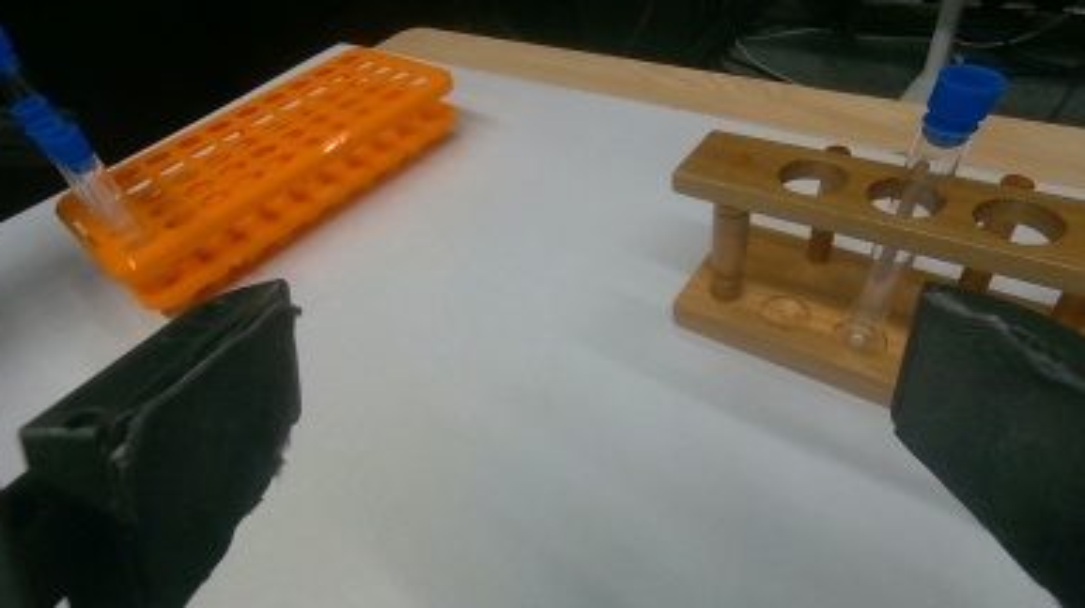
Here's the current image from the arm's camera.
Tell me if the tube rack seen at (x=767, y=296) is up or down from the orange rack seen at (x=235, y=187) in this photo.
down
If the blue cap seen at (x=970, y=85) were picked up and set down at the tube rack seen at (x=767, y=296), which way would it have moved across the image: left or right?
left
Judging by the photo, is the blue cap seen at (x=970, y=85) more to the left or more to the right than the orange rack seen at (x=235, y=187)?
right
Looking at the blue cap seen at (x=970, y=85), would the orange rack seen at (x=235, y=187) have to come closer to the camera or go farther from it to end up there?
closer
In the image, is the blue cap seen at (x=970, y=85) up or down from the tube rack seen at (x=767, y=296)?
up
